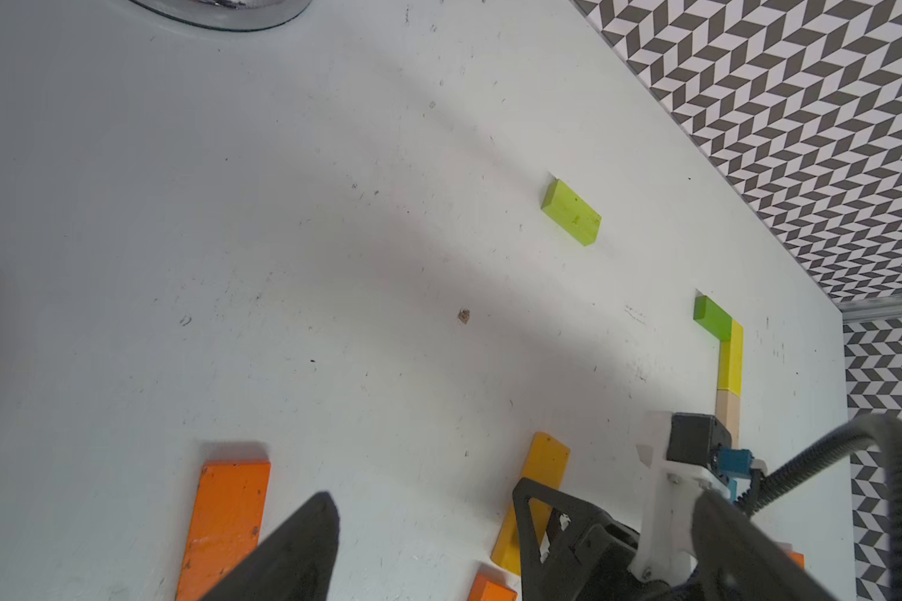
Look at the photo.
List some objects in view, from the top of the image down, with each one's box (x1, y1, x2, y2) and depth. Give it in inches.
- green block: [542, 179, 602, 246]; 14.4 in
- green block: [693, 295, 732, 341]; 18.9 in

